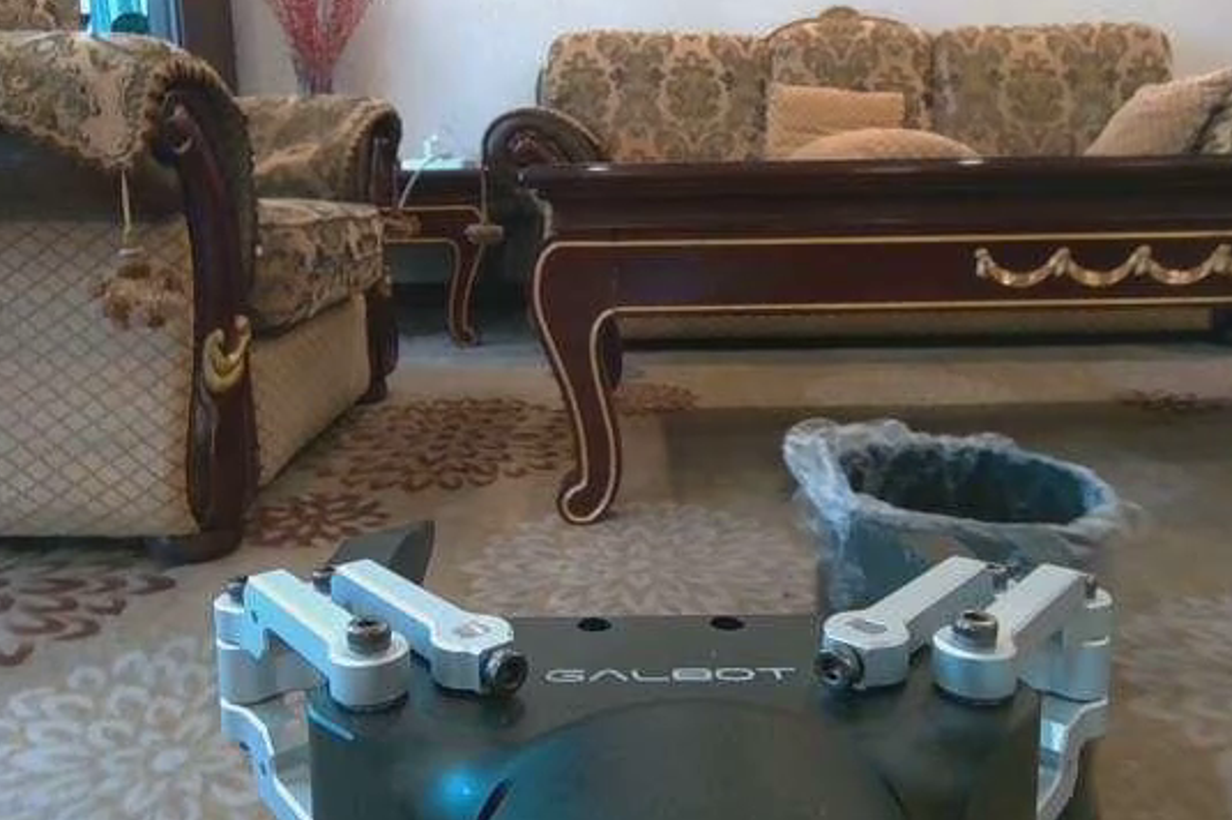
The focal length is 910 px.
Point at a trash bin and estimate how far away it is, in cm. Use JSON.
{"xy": [991, 496], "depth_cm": 79.5}
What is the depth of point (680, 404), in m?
1.977
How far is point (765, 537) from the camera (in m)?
1.266
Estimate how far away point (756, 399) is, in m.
2.012
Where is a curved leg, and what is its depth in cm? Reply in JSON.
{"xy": [572, 293], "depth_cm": 126.5}
